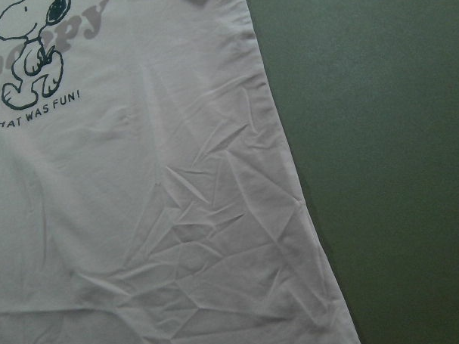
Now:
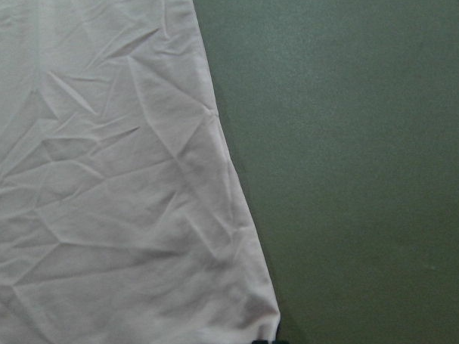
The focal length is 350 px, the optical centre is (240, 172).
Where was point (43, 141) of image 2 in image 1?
[172, 227]
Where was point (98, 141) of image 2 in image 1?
[214, 226]
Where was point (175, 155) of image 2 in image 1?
[275, 239]
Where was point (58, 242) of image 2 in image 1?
[197, 307]
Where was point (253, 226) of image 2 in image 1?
[343, 299]
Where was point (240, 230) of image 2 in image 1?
[333, 302]
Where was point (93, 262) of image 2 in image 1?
[224, 323]
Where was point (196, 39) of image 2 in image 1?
[280, 134]
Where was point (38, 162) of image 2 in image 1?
[171, 243]
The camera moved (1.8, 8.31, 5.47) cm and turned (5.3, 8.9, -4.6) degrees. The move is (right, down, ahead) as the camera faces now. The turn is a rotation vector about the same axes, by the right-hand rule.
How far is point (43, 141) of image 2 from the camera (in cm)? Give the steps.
Same point in image 1: (172, 227)
Lens distortion: small
Without the rotation = (172, 227) rotated by (-5.3, -8.9, 4.6) degrees = (106, 256)
Parallax in y = 256 - 141 = 115 px
Pixels from centre = 256 - 172 = 84 px
Depth = (focal length · move down - pixels from centre · move ahead) / parallax = (350 · 8.31 - 84 · 5.47) / 115 = (2908.5 - 459.48) / 115 = 2449.02 / 115 = 21.3 cm
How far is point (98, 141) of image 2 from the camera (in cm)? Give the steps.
Same point in image 1: (214, 226)
Lens distortion: small
Without the rotation = (214, 226) rotated by (-5.3, -8.9, 4.6) degrees = (151, 257)
Parallax in y = 257 - 141 = 116 px
Pixels from centre = 257 - 172 = 85 px
Depth = (focal length · move down - pixels from centre · move ahead) / parallax = (350 · 8.31 - 85 · 5.47) / 116 = (2908.5 - 464.95) / 116 = 2443.55 / 116 = 21.1 cm
